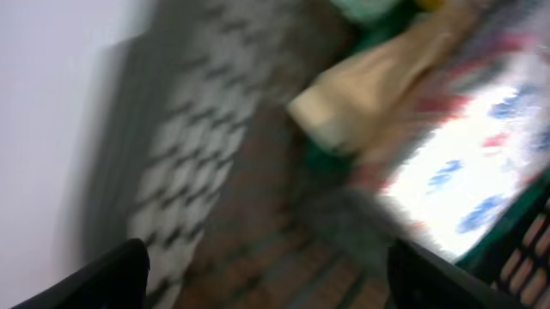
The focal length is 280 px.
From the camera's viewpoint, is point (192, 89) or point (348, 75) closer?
point (192, 89)

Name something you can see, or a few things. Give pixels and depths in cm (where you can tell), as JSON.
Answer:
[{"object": "white packet", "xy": [465, 172], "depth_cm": 18.9}, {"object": "basket floor", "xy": [257, 224]}, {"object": "beige packet", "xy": [388, 94], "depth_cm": 23.7}]

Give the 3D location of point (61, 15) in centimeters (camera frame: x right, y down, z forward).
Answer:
(-17.1, -11.2, 22.0)

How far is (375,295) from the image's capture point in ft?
0.939

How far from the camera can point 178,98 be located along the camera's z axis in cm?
21.6

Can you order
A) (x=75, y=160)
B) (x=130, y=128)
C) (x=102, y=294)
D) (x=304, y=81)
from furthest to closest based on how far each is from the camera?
(x=304, y=81)
(x=75, y=160)
(x=130, y=128)
(x=102, y=294)

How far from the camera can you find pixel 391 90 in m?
0.235

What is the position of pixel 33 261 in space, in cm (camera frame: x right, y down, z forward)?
(-21.9, 9.5, 24.9)

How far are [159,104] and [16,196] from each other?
0.158 meters

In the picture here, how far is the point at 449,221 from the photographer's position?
0.630 ft

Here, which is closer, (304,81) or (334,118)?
(334,118)

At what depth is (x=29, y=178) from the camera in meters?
0.237

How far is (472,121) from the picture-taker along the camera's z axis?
0.185m

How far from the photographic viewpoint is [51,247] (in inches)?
9.96

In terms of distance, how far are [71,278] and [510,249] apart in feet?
1.002

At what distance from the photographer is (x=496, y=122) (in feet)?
0.611

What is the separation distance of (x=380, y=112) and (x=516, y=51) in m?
0.094

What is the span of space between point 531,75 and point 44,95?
0.364 metres
